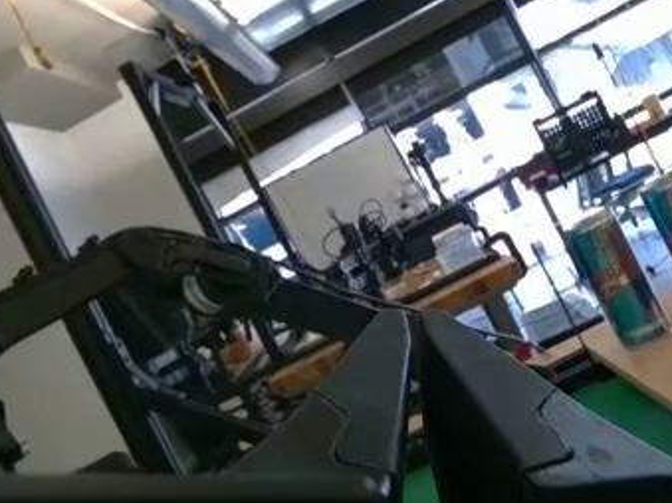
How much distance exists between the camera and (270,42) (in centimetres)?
384.9

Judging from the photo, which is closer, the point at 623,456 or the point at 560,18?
the point at 623,456

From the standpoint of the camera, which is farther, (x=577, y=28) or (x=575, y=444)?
(x=577, y=28)

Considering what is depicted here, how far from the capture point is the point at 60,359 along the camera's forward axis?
3.223 metres

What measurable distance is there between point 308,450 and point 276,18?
3.922m

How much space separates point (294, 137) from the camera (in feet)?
13.975

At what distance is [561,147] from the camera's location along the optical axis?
382.9 centimetres

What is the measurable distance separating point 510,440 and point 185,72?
4209 mm

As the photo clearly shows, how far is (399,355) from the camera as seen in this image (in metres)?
0.086

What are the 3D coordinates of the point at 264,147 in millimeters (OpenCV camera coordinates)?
(-469, -691, 4294)

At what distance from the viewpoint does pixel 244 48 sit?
359.2cm

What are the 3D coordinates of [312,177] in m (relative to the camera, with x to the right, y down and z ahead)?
(-0.114, -0.366, 3.177)

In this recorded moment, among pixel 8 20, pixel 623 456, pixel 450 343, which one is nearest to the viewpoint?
pixel 623 456

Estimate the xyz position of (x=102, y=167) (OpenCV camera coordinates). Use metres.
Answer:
(-1.314, -0.476, 3.683)

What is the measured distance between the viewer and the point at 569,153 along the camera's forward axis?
3.813 metres

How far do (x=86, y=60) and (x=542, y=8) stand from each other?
275.7cm

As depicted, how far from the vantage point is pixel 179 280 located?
59.7 centimetres

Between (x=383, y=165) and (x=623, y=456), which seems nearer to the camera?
(x=623, y=456)

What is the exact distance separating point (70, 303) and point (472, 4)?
3.958 metres

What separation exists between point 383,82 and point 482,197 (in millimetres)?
990

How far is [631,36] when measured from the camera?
3889mm

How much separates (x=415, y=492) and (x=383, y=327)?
600 millimetres

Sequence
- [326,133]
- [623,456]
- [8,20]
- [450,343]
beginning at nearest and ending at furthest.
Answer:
[623,456] → [450,343] → [8,20] → [326,133]
